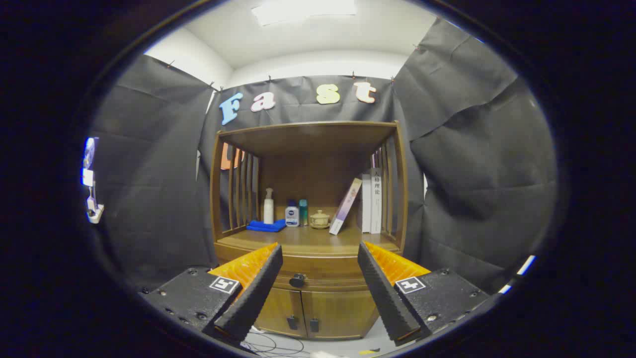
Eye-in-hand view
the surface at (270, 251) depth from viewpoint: 12.5cm
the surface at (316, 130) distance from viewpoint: 43.6cm
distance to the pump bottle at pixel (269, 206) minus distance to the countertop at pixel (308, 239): 19.2cm
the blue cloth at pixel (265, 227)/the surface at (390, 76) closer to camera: the blue cloth at pixel (265, 227)
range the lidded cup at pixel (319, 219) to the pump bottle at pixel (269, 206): 23.8cm
